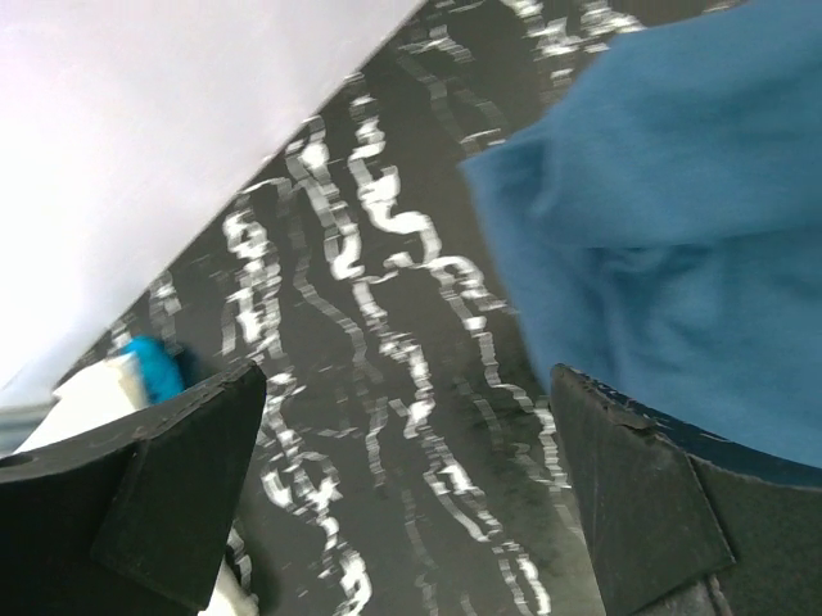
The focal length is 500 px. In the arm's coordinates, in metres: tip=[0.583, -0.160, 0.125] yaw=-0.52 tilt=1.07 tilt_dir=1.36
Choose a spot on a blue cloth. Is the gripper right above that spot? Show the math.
Blue cloth: at (651, 214)
Where the gripper would land: (516, 377)
Error right in the picture ≈ 0.067 m
Error up in the picture ≈ 0.051 m
Picture right, in the arm's axes = (cos(yaw), sin(yaw)) = (cos(-0.52), sin(-0.52)) = (0.868, -0.497)
Picture up, in the arm's axes = (-sin(yaw), cos(yaw)) = (0.497, 0.868)
Move = error right × picture right + error up × picture up = 0.067 × (0.868, -0.497) + 0.051 × (0.497, 0.868) = (0.084, 0.011) m
Target = tip + move = (0.583, -0.160) + (0.084, 0.011) = (0.667, -0.149) m
Distance to move = √(0.084² + 0.011²) = 0.085 m
Lined up (within 0.02 m)? 0.085 ≥ 0.02, so no
